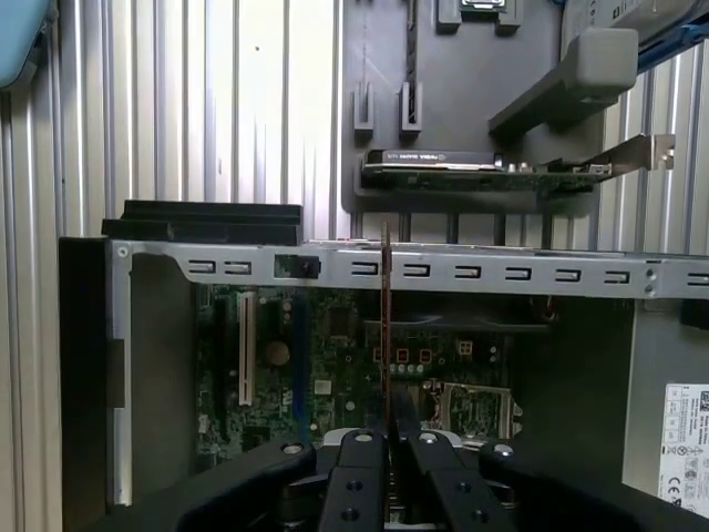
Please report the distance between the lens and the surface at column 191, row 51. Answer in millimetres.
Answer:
That's 338 mm.
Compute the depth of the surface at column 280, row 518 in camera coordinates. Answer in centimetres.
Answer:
10.2 cm or so.
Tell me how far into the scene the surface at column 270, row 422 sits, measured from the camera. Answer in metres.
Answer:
About 0.352 m from the camera.
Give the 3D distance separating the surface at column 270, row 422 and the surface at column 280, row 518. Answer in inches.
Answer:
My estimate is 10.3 in.
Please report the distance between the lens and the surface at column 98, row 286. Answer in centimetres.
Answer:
18.5 cm or so.
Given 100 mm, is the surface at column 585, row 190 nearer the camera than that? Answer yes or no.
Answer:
No.
